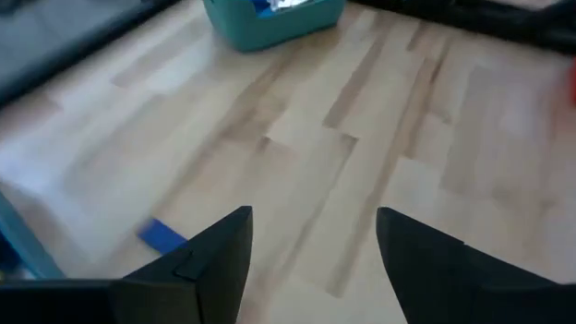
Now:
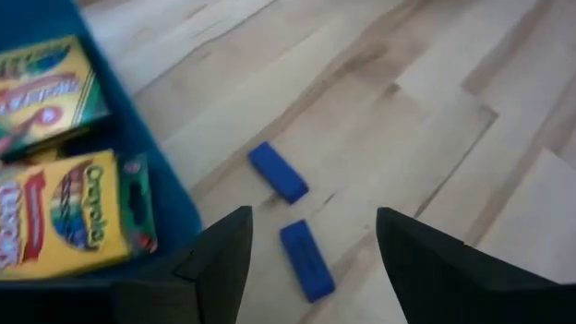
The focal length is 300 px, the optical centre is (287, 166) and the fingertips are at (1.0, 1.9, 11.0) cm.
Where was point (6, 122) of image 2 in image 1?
out of view
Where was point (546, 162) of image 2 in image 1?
[401, 166]
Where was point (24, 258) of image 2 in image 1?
out of view
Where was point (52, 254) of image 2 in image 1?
out of view
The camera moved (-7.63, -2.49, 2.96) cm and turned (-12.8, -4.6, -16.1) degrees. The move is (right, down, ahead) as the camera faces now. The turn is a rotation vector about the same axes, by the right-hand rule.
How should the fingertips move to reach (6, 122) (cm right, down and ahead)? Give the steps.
In image 1: out of view, so can't triangulate
Depth ≈ 19.6 cm
Right of the camera ≈ -18.7 cm
Down from the camera ≈ -2.9 cm
Offset = (right, down, depth) - fingertips = (-18.7, -2.9, 19.6) - (1.0, 1.9, 11.0) = (-19.7, -4.8, 8.6) cm
If I closed now, would that point be between the fingertips? no
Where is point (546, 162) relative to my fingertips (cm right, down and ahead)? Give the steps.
In image 1: (401, 166)
Lens distortion: small
Without the rotation = (401, 166) rotated by (12.8, 4.6, 16.1) degrees = (436, 135)
Parallax in x = 436 - 546 = -110 px
Pixels from centre = 436 - 287 = 149 px
Depth = (focal length * move right - pixels from centre * move ahead) / parallax = (300 * (-7.63) - 149 * 2.96) / (-110) = (-2289 - 441.04) / (-110) = -2730.04 / (-110) = 24.8 cm
Right of the camera ≈ 21.7 cm
Down from the camera ≈ -0.3 cm
Offset = (right, down, depth) - fingertips = (21.7, -0.3, 24.8) - (1.0, 1.9, 11.0) = (20.7, -2.2, 13.8) cm
If I closed now, would that point be between the fingertips? no
